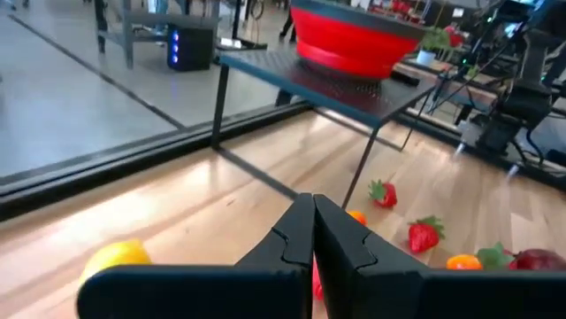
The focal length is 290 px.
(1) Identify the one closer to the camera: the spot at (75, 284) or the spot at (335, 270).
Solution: The spot at (335, 270).
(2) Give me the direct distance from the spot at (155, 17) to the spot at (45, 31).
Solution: About 58.0 inches.
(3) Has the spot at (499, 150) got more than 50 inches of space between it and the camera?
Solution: No.
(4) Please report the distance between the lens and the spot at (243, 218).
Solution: About 12.7 inches.
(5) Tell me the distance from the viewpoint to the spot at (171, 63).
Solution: About 130.1 inches.
